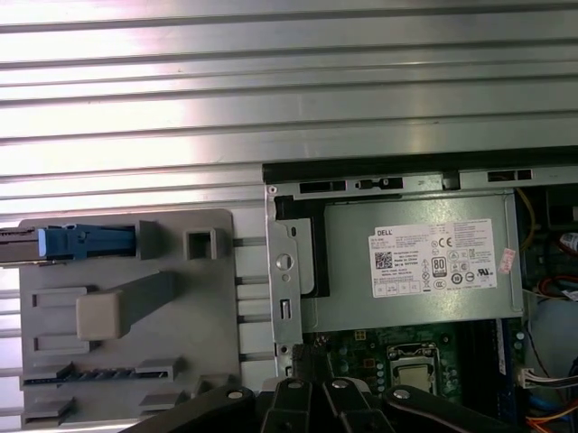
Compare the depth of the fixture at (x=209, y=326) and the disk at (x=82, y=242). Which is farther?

fixture

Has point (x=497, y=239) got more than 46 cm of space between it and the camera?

No

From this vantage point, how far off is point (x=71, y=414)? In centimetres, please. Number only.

35.5

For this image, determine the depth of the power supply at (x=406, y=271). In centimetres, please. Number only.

21.6

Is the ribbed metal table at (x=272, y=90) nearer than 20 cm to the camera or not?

No

